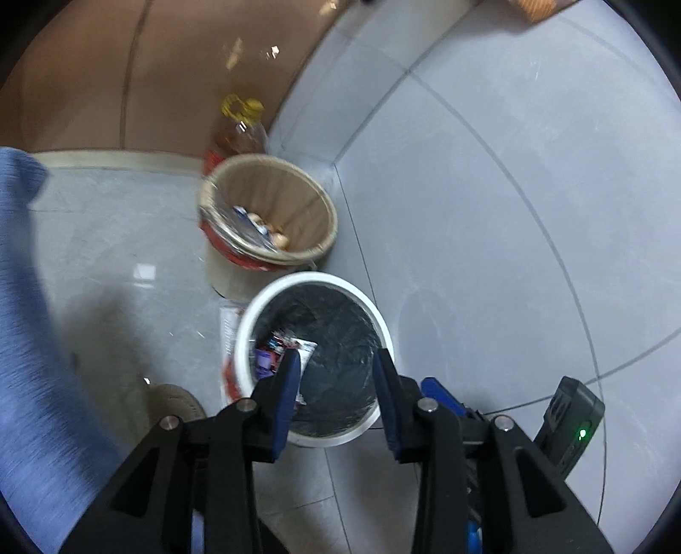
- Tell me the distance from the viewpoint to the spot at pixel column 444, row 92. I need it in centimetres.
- 31.9 centimetres
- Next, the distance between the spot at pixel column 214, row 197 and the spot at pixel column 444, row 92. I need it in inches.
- 17.1 inches
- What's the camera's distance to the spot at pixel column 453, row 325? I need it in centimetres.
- 32.1 centimetres
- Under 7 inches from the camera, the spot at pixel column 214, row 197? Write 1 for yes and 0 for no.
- 0
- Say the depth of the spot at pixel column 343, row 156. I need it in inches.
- 22.5 inches
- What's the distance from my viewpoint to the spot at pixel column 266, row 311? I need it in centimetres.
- 35.1 centimetres
